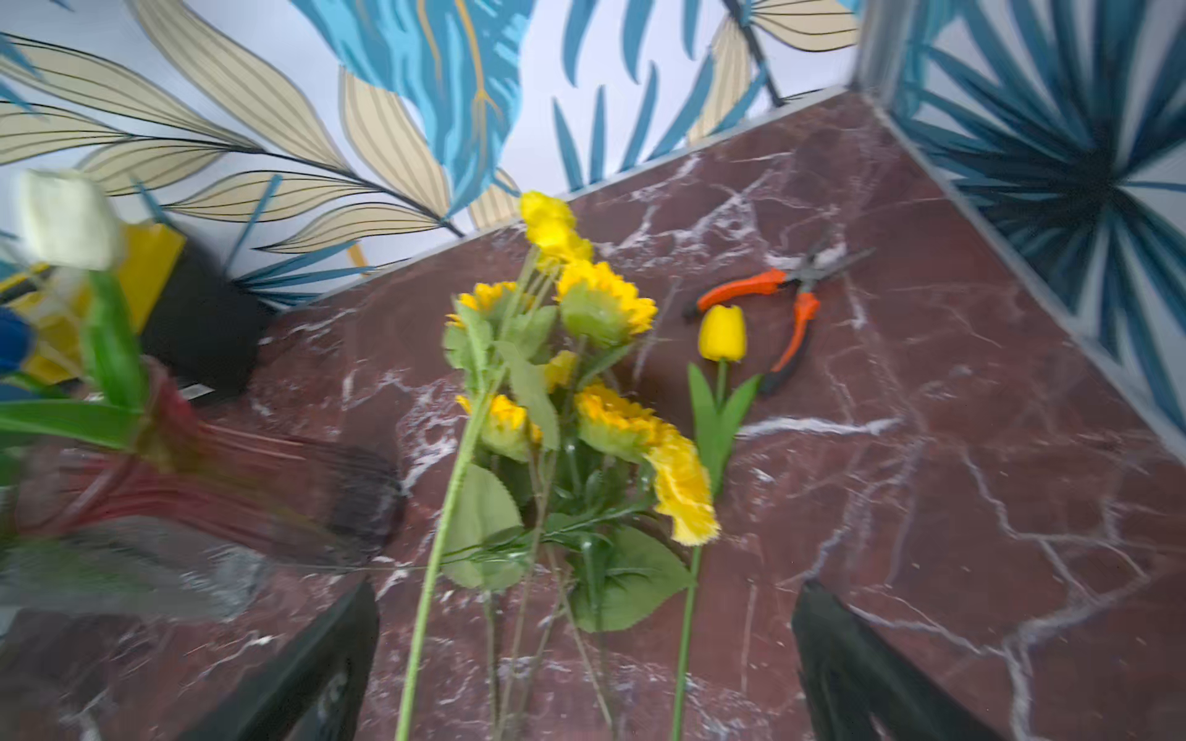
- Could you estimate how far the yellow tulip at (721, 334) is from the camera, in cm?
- 34.5cm
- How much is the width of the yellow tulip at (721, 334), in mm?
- 38mm
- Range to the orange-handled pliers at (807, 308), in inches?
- 13.5in
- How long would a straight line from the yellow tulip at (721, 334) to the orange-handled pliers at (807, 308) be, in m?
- 0.073m
